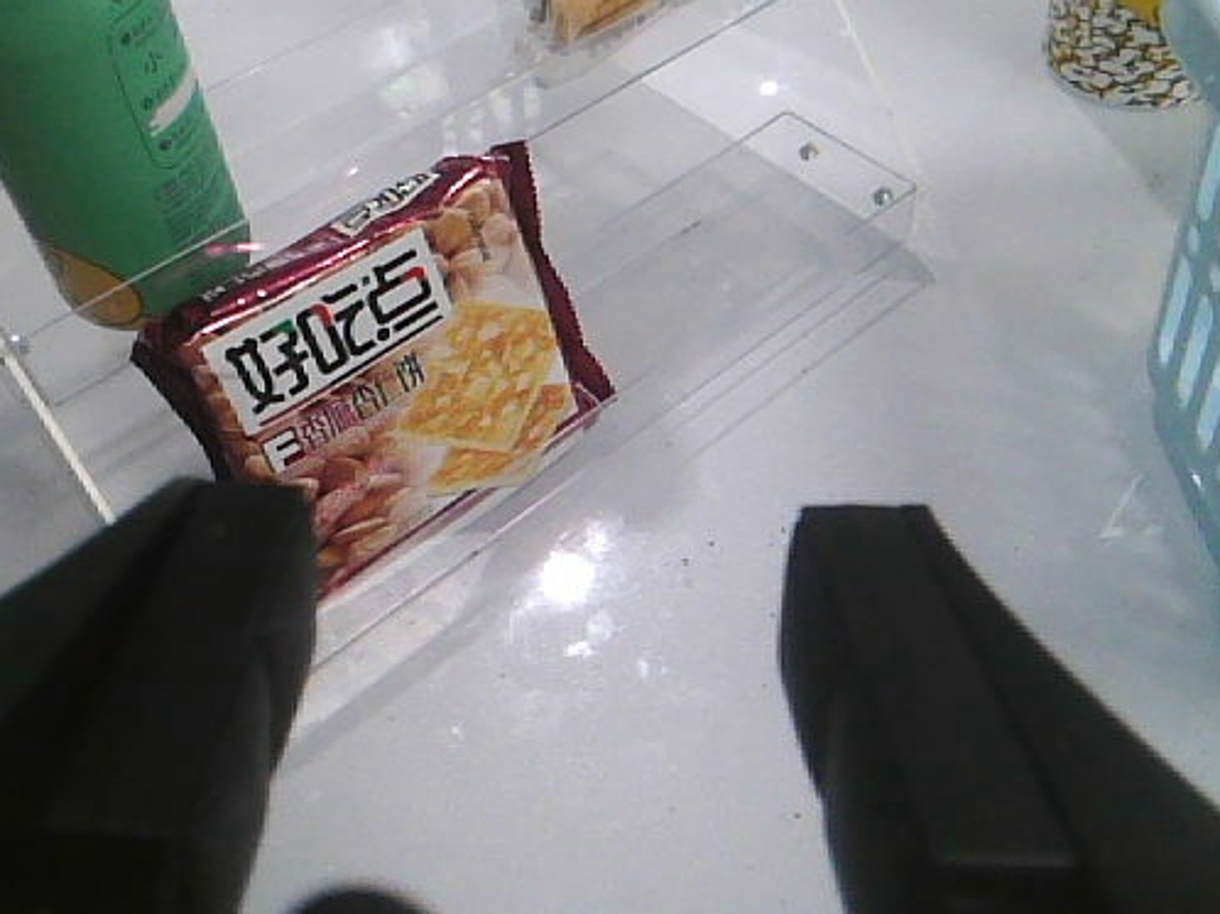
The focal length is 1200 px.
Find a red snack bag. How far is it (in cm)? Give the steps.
Pixel: (393, 368)
Endpoints: (216, 470), (556, 275)
Apparent size = sqrt((556 - 216)^2 + (470 - 275)^2) = 392 px
Actual size: about 13.5 cm
Distance = focal length * actual size / apparent size = 1200 * 13.5 / 392 = 41.3 cm
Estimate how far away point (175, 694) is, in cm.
8.5
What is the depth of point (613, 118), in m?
0.619
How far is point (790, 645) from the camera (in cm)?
11.2
